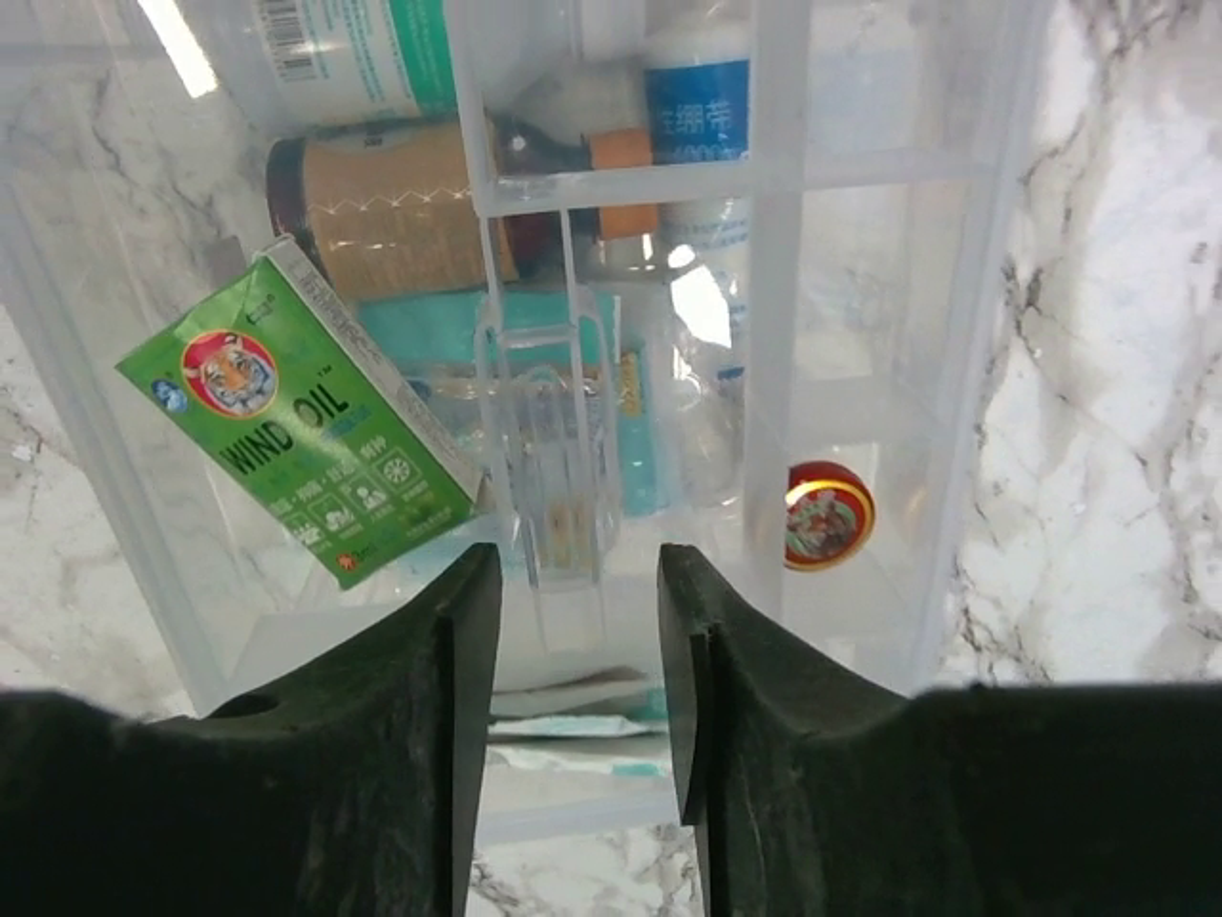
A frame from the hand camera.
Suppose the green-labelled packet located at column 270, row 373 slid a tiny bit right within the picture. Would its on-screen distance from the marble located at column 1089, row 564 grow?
No
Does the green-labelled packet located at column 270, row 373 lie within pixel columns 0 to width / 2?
Yes
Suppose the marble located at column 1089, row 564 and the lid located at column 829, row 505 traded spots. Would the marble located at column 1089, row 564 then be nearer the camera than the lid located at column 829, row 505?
Yes
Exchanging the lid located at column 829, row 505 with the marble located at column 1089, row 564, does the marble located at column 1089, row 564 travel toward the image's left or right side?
Left
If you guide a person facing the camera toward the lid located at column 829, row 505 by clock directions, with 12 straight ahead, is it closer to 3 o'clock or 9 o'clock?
9 o'clock
